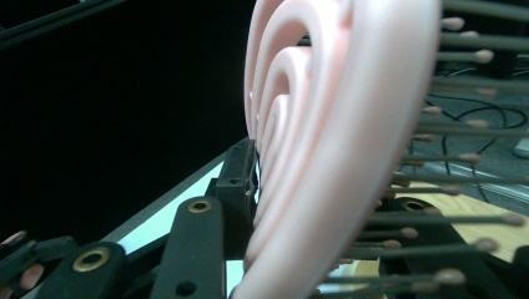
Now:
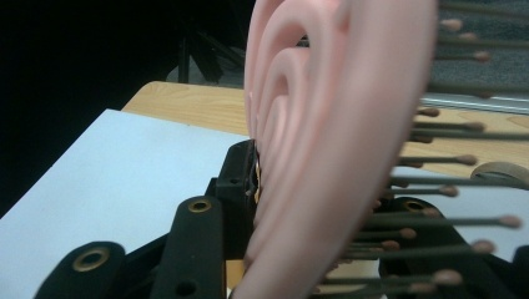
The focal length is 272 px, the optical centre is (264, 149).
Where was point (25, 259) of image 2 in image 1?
hidden
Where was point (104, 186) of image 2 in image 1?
hidden
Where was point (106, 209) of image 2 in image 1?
hidden
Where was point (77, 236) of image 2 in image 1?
hidden
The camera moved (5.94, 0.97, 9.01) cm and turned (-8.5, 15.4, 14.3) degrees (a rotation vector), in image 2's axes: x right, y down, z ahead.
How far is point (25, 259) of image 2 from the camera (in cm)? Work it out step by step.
In image 1: hidden, so can't triangulate
Depth by eye ≈ 31.6 cm
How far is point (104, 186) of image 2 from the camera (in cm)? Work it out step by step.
In image 1: hidden, so can't triangulate
Depth by eye ≈ 35.3 cm
